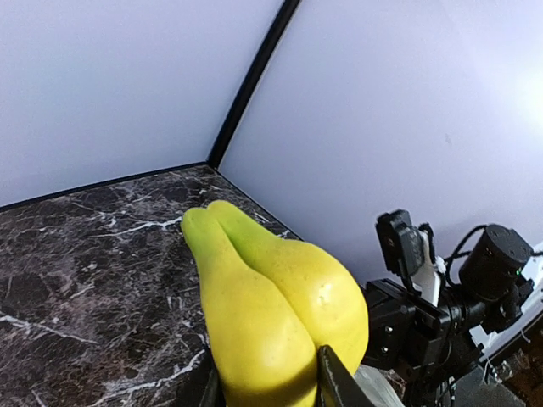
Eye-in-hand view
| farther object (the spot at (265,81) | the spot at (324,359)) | the spot at (265,81) |
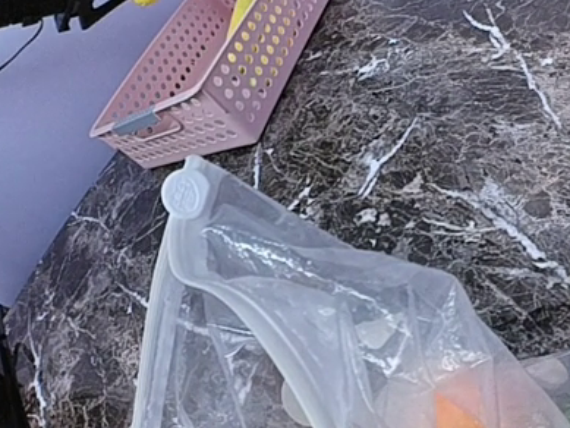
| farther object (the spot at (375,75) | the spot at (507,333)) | the spot at (375,75) |
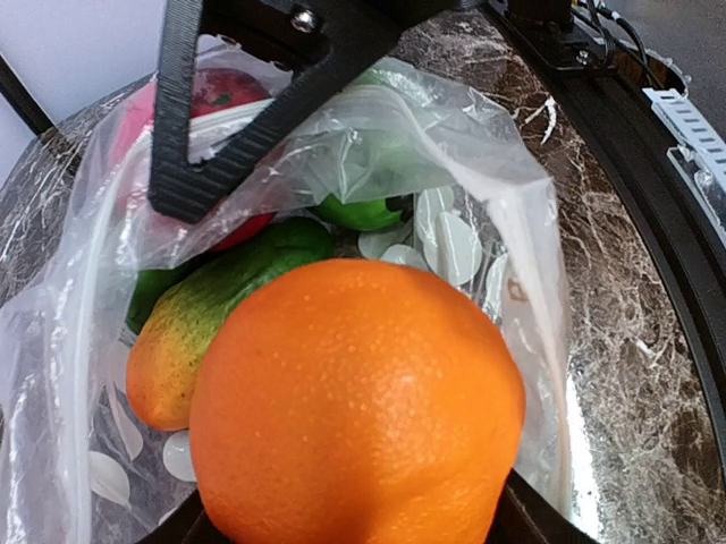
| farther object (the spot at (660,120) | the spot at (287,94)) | the spot at (660,120) |
